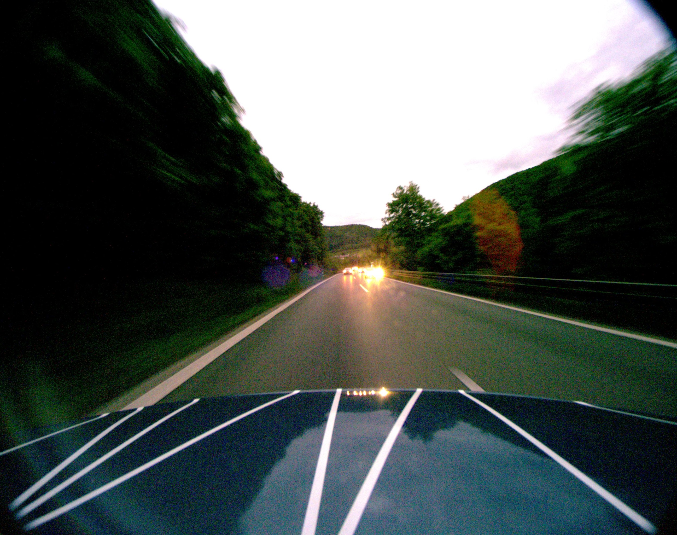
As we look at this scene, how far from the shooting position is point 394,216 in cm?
4138

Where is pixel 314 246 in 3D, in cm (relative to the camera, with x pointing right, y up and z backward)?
(-589, 564, -5609)

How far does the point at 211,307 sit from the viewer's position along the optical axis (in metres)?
8.05

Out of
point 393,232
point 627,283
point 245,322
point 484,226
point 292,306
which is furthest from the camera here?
point 393,232

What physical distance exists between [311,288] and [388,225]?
957 inches

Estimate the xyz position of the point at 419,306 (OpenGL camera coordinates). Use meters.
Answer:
(3.28, -1.48, -9.73)

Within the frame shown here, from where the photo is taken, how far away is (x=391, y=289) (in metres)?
17.2

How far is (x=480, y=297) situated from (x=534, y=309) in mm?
2897

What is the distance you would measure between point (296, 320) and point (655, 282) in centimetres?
2538

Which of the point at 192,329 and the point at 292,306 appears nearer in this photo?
the point at 192,329

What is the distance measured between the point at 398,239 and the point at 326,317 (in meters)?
37.9

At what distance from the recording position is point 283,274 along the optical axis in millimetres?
25862

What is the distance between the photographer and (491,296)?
10.2 metres

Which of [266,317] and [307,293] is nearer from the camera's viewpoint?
[266,317]

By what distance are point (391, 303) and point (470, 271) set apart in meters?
14.3

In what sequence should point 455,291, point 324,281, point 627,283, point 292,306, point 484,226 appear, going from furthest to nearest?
1. point 324,281
2. point 484,226
3. point 627,283
4. point 455,291
5. point 292,306

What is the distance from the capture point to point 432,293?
44.7 ft

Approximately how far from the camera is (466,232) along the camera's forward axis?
72.2 ft

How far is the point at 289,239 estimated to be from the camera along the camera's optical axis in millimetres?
32915

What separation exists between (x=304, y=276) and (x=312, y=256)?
68.1 feet

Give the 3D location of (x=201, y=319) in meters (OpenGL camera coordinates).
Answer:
(-3.98, -1.42, -6.82)

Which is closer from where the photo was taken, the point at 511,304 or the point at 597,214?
the point at 511,304

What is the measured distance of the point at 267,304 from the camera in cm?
1122
